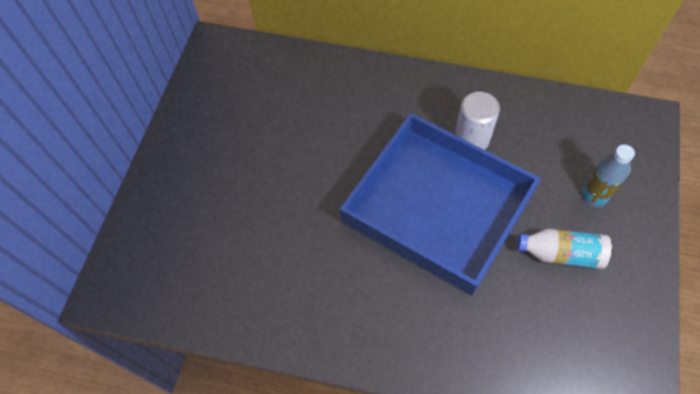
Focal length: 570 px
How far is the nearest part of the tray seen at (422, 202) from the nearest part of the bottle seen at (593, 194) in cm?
Roughly 9.3 centimeters
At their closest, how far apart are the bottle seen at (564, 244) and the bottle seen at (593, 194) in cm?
Roughly 8.1 centimeters
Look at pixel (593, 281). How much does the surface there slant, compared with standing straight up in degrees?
Roughly 90 deg
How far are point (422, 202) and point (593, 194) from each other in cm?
Roughly 32.8 centimeters
